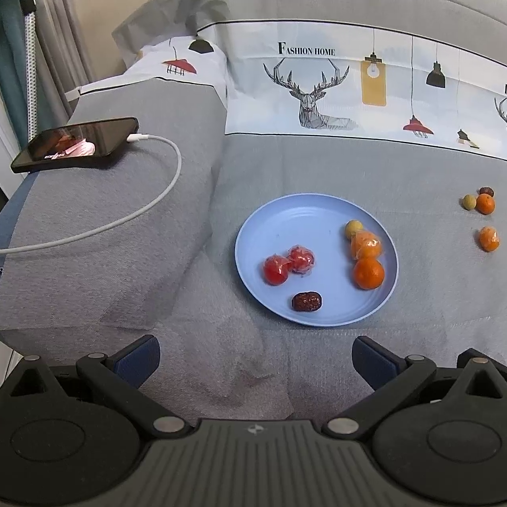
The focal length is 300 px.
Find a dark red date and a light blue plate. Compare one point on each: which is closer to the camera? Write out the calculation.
Dark red date: at (306, 301), depth ~ 31.7 cm
Light blue plate: at (287, 223), depth ~ 39.8 cm
Compare the depths: 31.7 < 39.8
Closer to the camera: dark red date
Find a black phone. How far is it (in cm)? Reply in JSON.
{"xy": [75, 144], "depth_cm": 25.8}
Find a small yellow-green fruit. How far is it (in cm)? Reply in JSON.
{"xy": [354, 229], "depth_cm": 37.0}
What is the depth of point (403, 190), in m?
0.45
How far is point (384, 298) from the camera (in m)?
0.31
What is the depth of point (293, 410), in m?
0.27
